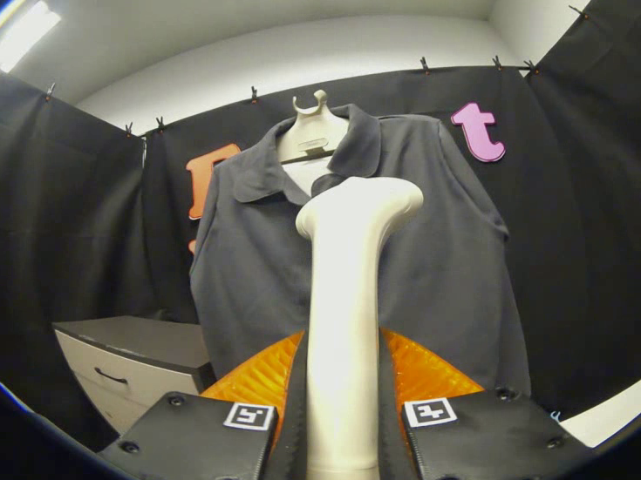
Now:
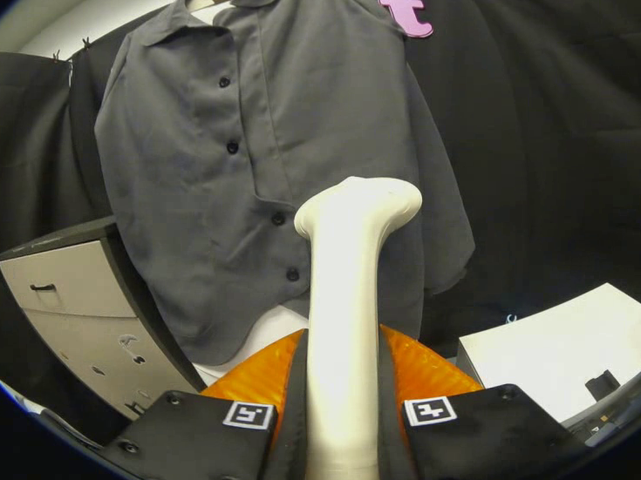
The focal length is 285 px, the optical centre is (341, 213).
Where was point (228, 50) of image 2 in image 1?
hidden
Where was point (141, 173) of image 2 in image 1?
[242, 341]
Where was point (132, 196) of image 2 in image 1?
[232, 359]
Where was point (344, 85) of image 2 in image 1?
[446, 290]
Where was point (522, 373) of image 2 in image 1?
hidden
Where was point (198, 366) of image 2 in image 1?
hidden
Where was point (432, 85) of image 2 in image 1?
[505, 212]
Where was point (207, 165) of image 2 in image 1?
hidden
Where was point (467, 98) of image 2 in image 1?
[538, 222]
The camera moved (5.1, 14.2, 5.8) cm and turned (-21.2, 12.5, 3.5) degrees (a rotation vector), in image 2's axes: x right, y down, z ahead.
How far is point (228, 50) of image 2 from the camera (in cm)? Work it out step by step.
Same point in image 1: hidden, so can't triangulate
Estimated depth ≈ 28.7 cm
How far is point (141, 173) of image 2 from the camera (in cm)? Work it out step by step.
Same point in image 1: (242, 341)
Lens distortion: too large to triangulate
Estimated depth ≈ 30.0 cm
